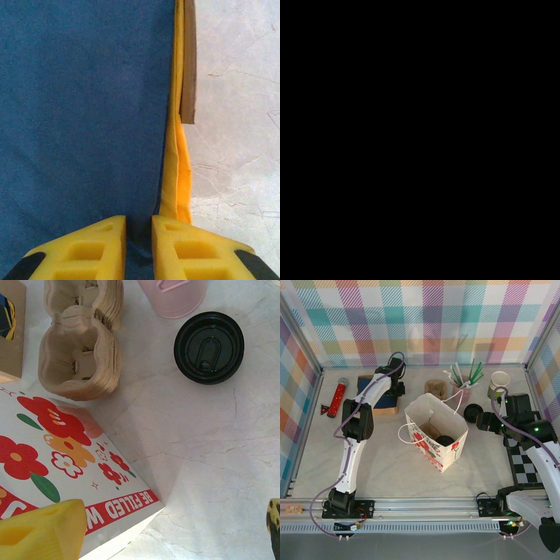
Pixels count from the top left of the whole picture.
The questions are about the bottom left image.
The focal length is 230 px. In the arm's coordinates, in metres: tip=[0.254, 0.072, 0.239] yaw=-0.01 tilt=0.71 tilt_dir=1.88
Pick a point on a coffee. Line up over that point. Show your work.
Coffee: at (209, 348)
Going straight down, the gripper lands at: (219, 484)
Gap right in the picture: about -0.003 m
Gap up in the picture: about 0.179 m
Picture right, in the arm's axes = (cos(yaw), sin(yaw)) = (cos(-0.01), sin(-0.01)) = (1.000, -0.010)
Picture up, in the arm's axes = (-sin(yaw), cos(yaw)) = (0.010, 1.000)
Move = gap right * picture right + gap up * picture up = -0.003 * (1.000, -0.010) + 0.179 * (0.010, 1.000) = (-0.001, 0.179) m
Target = tip + move = (0.254, 0.072) + (-0.001, 0.179) = (0.253, 0.251) m
Distance to move = sqrt((-0.001)^2 + 0.179^2) = 0.179 m
Lined up before the move (within 0.02 m)? 0.179 >= 0.02, so no
